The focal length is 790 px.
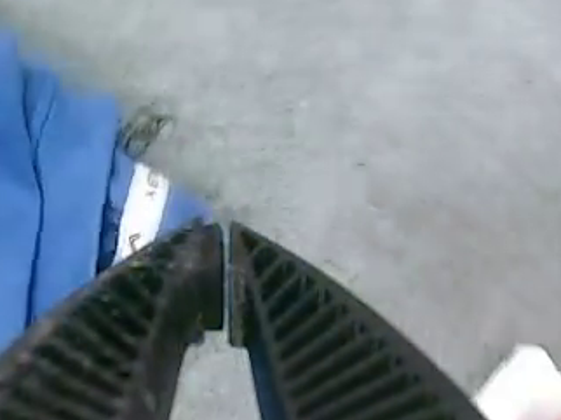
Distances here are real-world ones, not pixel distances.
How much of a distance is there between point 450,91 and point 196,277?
0.149 m

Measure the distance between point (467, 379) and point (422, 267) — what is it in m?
0.039

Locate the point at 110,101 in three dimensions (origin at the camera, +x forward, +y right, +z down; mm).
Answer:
(222, -48, -31)

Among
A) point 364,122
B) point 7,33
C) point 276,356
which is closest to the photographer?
point 276,356

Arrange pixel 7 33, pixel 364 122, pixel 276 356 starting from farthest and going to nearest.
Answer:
pixel 364 122, pixel 7 33, pixel 276 356

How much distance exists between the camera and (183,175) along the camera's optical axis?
230 millimetres

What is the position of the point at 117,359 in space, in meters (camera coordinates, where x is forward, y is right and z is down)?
(0.100, -0.020, 0.018)

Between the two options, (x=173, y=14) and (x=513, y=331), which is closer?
(x=173, y=14)

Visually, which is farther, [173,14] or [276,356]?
[173,14]

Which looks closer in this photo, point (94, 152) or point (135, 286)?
point (135, 286)

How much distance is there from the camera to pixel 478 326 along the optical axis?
257 mm

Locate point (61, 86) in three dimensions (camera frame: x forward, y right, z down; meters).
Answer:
(0.218, -0.061, -0.034)

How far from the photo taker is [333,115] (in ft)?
0.782

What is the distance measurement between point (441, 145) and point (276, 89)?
5.6cm

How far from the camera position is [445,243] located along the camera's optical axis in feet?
0.824

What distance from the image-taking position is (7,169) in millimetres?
217

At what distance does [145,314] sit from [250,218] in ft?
0.410

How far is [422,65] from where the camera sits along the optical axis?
243 millimetres

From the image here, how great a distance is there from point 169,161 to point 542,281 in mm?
127

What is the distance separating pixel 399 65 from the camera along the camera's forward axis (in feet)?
0.791

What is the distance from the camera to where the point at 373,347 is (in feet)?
0.341

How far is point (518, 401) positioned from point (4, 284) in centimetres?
15.8

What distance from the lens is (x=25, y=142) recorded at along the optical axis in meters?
0.216
